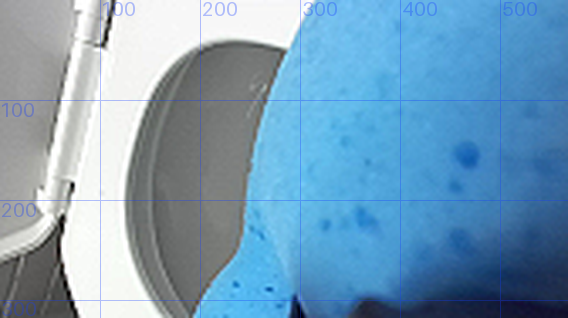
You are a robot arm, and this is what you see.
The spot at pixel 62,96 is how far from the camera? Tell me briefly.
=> About 26.6 centimeters.
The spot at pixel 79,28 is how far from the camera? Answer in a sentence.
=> It's 25.3 centimeters away.
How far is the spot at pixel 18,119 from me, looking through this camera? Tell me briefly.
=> Roughly 25.8 centimeters.
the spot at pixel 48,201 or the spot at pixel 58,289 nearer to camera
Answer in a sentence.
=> The spot at pixel 48,201 is closest.
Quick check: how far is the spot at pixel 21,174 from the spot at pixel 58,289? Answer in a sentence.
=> My estimate is 64.6 centimeters.
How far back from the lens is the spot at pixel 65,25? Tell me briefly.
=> Around 25.1 centimeters.
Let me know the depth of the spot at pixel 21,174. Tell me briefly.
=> Looks like 27.2 centimeters.
